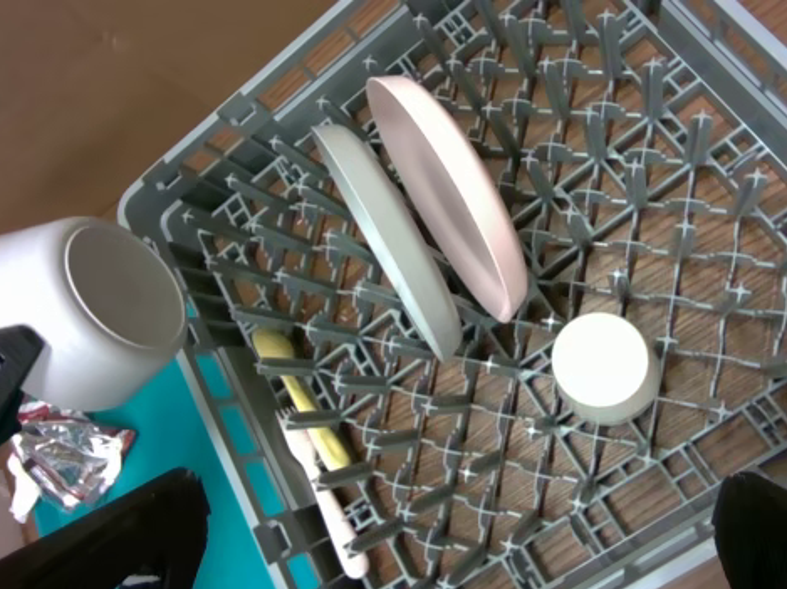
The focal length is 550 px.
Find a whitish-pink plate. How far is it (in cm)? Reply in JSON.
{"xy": [474, 202], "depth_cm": 28.6}
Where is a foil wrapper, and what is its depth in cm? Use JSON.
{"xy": [71, 450], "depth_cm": 55.0}
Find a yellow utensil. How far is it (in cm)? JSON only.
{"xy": [272, 344], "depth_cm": 49.9}
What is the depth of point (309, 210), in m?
0.514
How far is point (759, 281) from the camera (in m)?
0.403
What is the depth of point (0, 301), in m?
0.276
